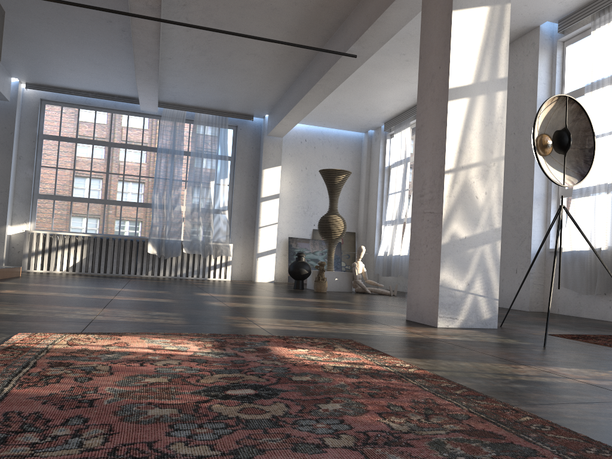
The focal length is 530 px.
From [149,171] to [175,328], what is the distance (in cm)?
956

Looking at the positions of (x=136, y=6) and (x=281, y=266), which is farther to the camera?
(x=281, y=266)

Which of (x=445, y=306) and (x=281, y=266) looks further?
(x=281, y=266)

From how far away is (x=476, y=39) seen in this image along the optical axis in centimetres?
458

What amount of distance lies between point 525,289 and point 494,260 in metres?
3.02

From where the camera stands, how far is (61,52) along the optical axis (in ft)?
30.7

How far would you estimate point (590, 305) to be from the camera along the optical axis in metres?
6.48

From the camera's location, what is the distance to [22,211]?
1134 cm

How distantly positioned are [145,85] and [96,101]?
3.10 m

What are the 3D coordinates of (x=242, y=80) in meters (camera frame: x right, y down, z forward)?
(-1.68, -3.12, 10.27)

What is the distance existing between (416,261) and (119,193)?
9.11 m

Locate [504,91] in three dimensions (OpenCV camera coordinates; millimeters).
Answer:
(1551, -1321, 4664)

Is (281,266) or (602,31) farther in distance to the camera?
(281,266)

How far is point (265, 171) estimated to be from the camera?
12.7m

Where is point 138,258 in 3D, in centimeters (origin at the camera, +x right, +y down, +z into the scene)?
(-420, 39, 1173)

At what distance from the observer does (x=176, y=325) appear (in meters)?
3.54

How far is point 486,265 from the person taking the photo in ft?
14.9

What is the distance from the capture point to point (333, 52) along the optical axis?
282 inches

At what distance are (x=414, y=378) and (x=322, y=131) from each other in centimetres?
1183

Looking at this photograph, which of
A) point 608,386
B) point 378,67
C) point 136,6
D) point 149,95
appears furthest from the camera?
point 149,95

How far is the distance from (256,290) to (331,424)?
734 centimetres

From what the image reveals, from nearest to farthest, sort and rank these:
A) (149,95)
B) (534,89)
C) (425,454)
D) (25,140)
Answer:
(425,454)
(534,89)
(149,95)
(25,140)

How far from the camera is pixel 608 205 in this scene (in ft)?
20.3
